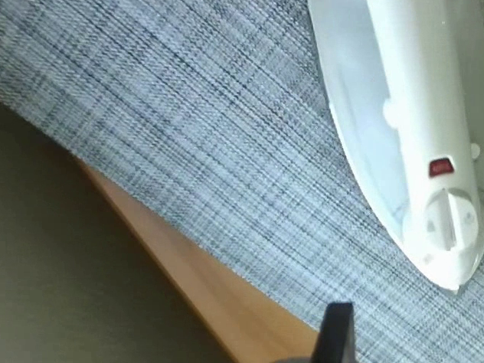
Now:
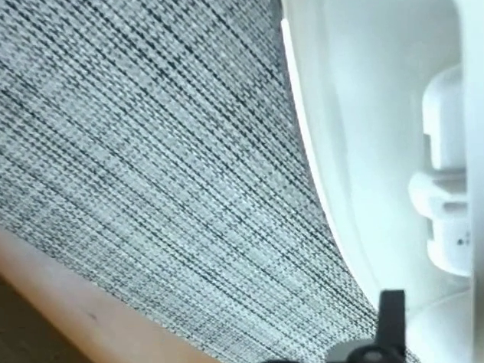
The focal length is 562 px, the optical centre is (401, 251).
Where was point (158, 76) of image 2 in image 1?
[230, 104]
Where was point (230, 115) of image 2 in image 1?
[269, 121]
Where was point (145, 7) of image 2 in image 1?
[221, 66]
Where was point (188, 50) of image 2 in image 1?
[243, 86]
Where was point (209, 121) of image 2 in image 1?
[258, 127]
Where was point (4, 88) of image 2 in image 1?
[154, 124]
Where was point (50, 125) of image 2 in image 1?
[176, 142]
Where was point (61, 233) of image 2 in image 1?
[182, 212]
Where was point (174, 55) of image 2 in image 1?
[237, 91]
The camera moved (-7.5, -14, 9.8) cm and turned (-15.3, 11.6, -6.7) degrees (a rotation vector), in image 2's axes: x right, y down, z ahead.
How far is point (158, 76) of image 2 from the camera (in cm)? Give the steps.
Match in image 1: (230, 104)
Lens distortion: small
Corrected for the turn = (230, 104) rotated by (15.3, -11.6, 6.7) degrees = (96, -129)
Shift in y = -129 − 76 = -205 px
Pixels from centre = -129 − 251 = -380 px
Depth = (focal length × move down − pixels from centre × move ahead) / shift = (562 × (-14) − (-380) × 9.8) / (-205) = (-7868 − (-3724)) / (-205) = -4144 / (-205) = 20.2 cm
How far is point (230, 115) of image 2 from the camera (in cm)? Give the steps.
Match in image 1: (269, 121)
Lens distortion: small
Corrected for the turn = (269, 121) rotated by (15.3, -11.6, 6.7) degrees = (147, -95)
Shift in y = -95 − 115 = -210 px
Pixels from centre = -95 − 251 = -346 px
Depth = (focal length × move down − pixels from centre × move ahead) / shift = (562 × (-14) − (-346) × 9.8) / (-210) = (-7868 − (-3390.8)) / (-210) = -4477.2 / (-210) = 21.3 cm
